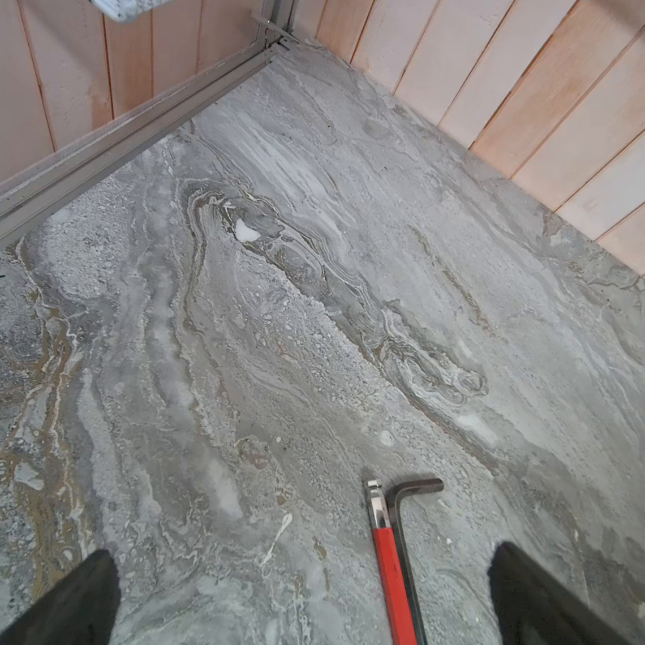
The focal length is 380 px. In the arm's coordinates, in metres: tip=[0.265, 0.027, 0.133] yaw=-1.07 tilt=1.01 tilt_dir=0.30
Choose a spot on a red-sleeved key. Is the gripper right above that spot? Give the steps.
Red-sleeved key: pixel (401, 640)
Spot straight below the gripper: (225, 575)
Error right in the image ≈ 0.096 m
Error up in the image ≈ -0.030 m
Image right, in the arm's axes = (cos(yaw), sin(yaw)) = (cos(-1.07), sin(-1.07)) = (0.480, -0.877)
Image up, in the arm's axes = (-sin(yaw), cos(yaw)) = (0.877, 0.480)
Move = error right × image right + error up × image up = 0.096 × (0.480, -0.877) + (-0.030) × (0.877, 0.480) = (0.020, -0.099) m
Target = tip + move = (0.265, 0.027) + (0.020, -0.099) = (0.285, -0.072) m
Distance to move = √(0.020² + (-0.099)²) = 0.101 m
Lined up (within 0.02 m)? 0.101 ≥ 0.02, so no
